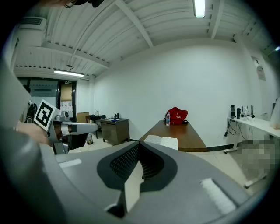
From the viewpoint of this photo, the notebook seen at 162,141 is 52.6 cm away.
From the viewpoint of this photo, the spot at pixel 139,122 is 167.1 cm away.
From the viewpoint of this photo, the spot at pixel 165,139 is 55.0 cm away.
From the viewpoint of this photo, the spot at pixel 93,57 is 160.0 cm away.
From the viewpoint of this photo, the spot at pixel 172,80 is 121.7 cm away.
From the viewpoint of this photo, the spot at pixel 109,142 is 187.4 cm away.
